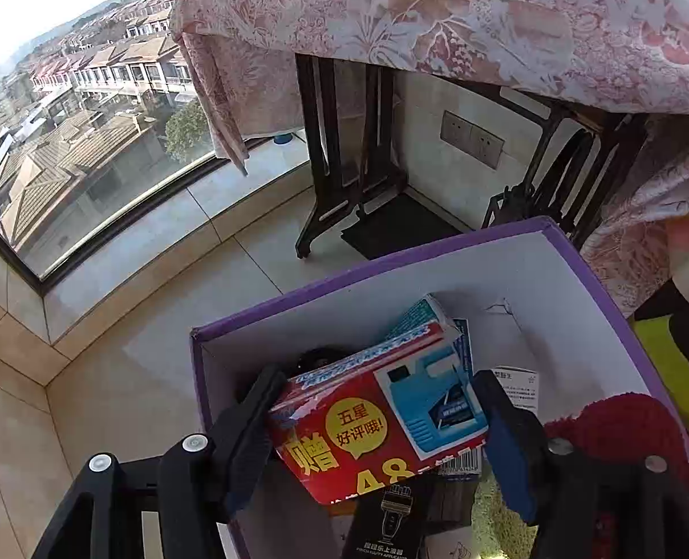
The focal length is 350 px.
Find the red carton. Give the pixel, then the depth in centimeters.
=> (376, 427), 8.7 cm
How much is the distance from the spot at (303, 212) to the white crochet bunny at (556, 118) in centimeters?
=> Not in this picture.
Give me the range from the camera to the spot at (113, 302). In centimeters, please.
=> 76.0
